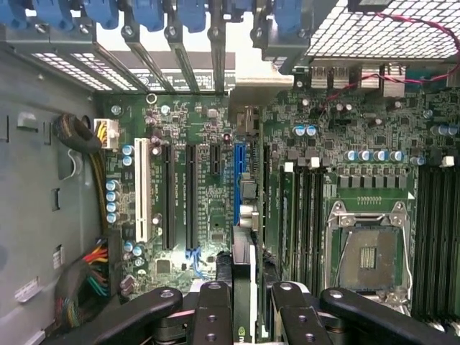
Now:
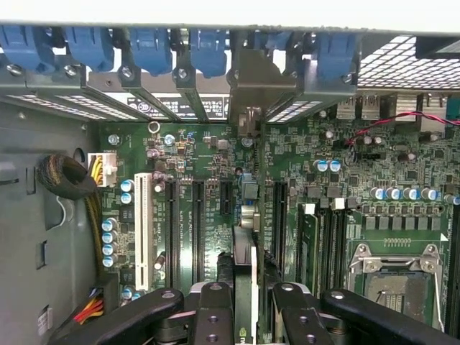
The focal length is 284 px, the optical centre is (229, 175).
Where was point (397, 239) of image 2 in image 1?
[369, 198]
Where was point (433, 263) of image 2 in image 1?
[401, 218]
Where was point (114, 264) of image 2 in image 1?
[117, 221]
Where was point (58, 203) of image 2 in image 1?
[69, 156]
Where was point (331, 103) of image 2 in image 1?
[295, 59]
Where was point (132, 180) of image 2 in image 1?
[132, 145]
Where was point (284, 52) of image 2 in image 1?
[251, 13]
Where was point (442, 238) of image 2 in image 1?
[409, 197]
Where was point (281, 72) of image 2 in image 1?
[250, 30]
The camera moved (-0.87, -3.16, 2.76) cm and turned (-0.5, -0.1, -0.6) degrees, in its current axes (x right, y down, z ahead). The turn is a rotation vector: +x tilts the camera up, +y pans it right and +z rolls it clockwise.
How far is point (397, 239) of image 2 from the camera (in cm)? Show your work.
In image 1: (369, 198)
Lens distortion: small
Without the rotation = (369, 198) rotated by (0.5, 0.1, 0.6) degrees = (369, 197)
Shift in y = 197 - 239 = -42 px
Pixels from centre = 197 - 175 = 22 px
Depth = (focal length * move down - pixels from centre * move ahead) / shift = (284 * (-3.16) - 22 * 2.76) / (-42) = (-897.44 - 60.72) / (-42) = -958.16 / (-42) = 22.8 cm
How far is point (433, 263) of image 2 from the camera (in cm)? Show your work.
In image 1: (401, 218)
Lens distortion: small
Without the rotation = (401, 218) rotated by (0.5, 0.1, 0.6) degrees = (401, 217)
Shift in y = 217 - 263 = -46 px
Pixels from centre = 217 - 175 = 42 px
Depth = (focal length * move down - pixels from centre * move ahead) / shift = (284 * (-3.16) - 42 * 2.76) / (-46) = (-897.44 - 115.92) / (-46) = -1013.36 / (-46) = 22.0 cm
